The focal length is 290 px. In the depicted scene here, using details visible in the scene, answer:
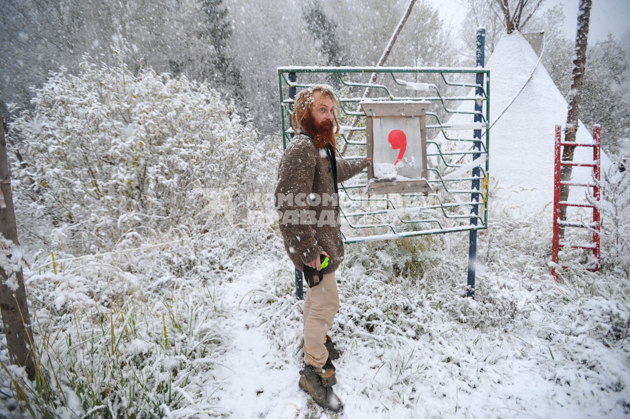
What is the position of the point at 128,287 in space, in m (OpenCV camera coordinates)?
(-1.94, 0.82, 2.99)

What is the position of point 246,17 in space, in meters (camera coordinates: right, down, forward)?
(-4.59, -12.95, 19.41)

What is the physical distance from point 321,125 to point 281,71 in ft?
2.30

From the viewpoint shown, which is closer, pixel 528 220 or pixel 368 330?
pixel 368 330

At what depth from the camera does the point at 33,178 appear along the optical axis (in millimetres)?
4305

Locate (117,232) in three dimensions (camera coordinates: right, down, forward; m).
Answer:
(-3.07, 0.35, 4.48)

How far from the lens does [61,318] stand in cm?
246

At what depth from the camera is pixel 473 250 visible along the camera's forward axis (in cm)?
289

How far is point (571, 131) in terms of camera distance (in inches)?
151

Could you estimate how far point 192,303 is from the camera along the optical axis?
275 cm

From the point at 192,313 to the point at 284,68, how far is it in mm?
2153

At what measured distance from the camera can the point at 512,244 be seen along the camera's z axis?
3908 millimetres

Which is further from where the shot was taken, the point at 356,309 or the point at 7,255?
the point at 356,309

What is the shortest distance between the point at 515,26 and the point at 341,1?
53.6ft

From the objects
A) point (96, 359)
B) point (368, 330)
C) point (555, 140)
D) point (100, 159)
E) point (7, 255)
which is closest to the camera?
point (7, 255)

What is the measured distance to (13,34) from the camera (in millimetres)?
12758

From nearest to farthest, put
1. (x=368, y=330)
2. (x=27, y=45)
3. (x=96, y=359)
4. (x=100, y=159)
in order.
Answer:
(x=96, y=359), (x=368, y=330), (x=100, y=159), (x=27, y=45)

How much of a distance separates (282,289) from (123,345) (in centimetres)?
144

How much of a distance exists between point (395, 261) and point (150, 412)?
246 cm

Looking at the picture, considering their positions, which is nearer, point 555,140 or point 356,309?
point 356,309

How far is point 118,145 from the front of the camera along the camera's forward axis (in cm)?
415

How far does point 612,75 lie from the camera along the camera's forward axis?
12.7m

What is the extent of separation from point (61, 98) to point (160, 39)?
14.8 metres
